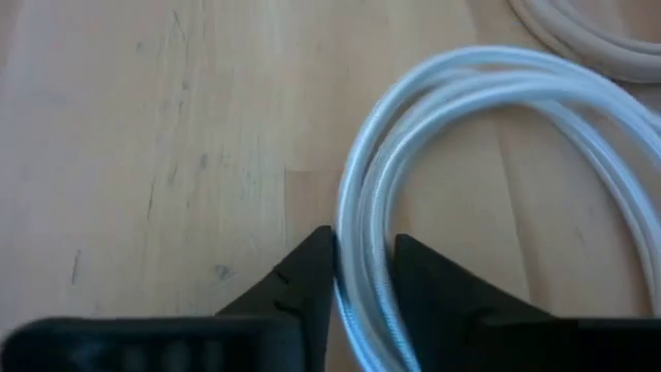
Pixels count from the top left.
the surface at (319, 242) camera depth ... 9.7cm
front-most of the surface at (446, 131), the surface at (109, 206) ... The surface at (109, 206)
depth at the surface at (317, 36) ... 12.4cm
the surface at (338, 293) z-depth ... 9.5cm
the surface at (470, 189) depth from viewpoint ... 11.3cm
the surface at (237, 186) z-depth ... 10.4cm
